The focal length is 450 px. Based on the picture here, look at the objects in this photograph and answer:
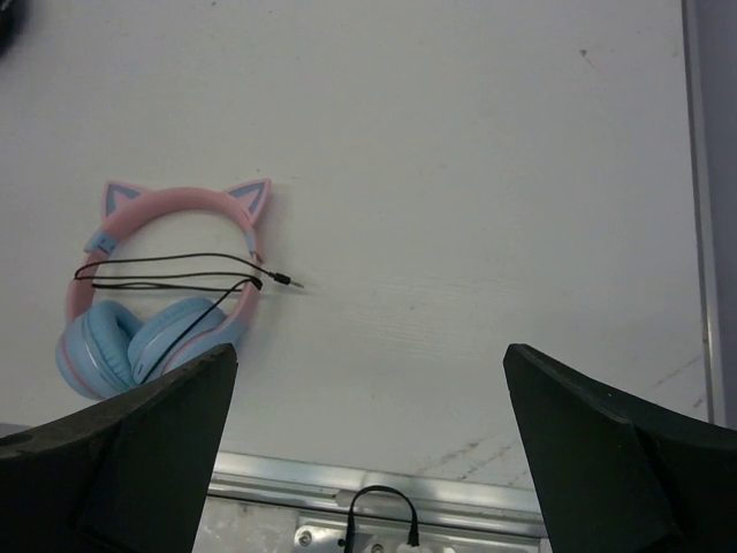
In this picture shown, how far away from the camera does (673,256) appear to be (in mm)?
424

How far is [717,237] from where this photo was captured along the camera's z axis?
0.436m

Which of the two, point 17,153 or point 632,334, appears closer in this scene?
point 632,334

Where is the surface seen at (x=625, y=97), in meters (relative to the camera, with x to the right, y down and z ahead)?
(0.262, -0.190, 0.467)

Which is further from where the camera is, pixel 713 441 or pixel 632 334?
pixel 632 334

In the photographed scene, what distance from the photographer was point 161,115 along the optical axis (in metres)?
0.493

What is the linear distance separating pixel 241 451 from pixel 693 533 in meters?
0.396

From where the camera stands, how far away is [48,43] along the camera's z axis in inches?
20.69

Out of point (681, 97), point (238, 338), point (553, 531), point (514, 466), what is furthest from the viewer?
point (681, 97)

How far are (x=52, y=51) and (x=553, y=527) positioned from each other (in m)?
0.673

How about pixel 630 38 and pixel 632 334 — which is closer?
pixel 632 334

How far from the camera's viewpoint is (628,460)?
0.255 ft

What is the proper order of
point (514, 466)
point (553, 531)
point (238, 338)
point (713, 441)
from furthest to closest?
point (238, 338) → point (514, 466) → point (553, 531) → point (713, 441)

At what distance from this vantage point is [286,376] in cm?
41.8

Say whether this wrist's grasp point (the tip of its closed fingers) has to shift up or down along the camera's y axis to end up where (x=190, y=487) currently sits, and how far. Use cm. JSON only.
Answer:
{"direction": "down", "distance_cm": 2.9}

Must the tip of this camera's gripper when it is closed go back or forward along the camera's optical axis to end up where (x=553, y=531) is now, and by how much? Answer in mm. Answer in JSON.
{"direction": "back", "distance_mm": 38}

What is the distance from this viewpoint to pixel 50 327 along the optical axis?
1.450ft

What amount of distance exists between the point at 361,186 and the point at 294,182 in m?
0.069

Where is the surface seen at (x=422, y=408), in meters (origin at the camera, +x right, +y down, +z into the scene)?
(0.043, 0.115, 0.405)

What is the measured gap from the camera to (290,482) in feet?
1.298

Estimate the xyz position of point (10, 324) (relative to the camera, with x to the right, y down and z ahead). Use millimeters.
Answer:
(-361, 44, 445)

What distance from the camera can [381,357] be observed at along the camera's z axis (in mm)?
417

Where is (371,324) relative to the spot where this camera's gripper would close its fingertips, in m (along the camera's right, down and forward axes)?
(-0.001, 0.018, 0.277)

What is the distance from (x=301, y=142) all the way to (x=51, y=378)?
1.107 ft

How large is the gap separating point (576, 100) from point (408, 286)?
266 millimetres

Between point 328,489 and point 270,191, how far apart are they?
0.289 metres

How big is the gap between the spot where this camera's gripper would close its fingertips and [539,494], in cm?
6.4
